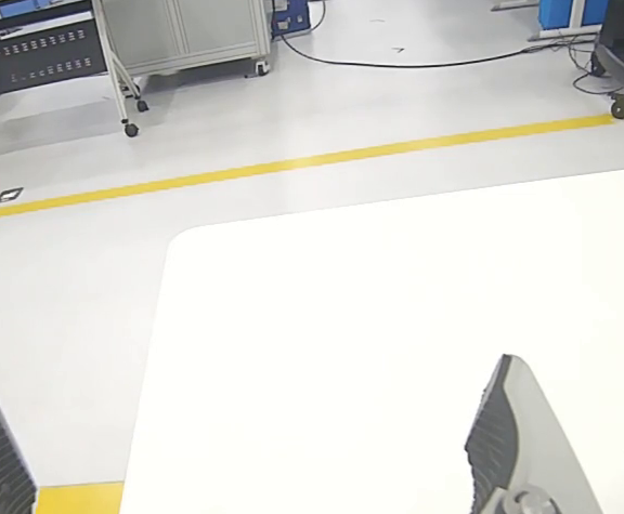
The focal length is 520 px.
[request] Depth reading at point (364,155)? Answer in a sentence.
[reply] It's roughly 2.20 m from the lens.
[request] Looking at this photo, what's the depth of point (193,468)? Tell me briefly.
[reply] 0.31 m, roughly.
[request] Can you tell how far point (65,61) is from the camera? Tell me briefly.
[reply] Roughly 2.59 m from the viewpoint.
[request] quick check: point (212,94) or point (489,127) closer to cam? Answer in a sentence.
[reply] I'd say point (489,127).
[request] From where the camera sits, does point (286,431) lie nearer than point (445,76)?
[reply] yes
